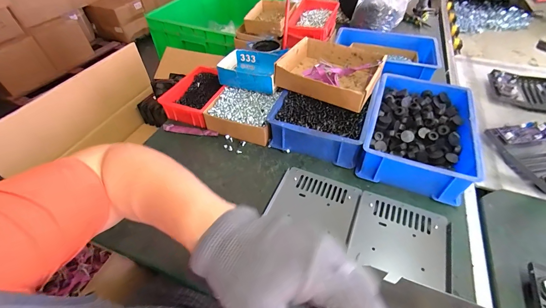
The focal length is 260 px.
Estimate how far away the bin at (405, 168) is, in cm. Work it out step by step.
Endpoints: (362, 144), (484, 178)
Physical span ≈ 28.1 cm
Span in the image = √((484 − 362)² + (178 − 144)²) = 127 px
Distance from the camera = focal length × physical span ÷ span in the image = 260 × 28.1 ÷ 127 = 57.5 cm
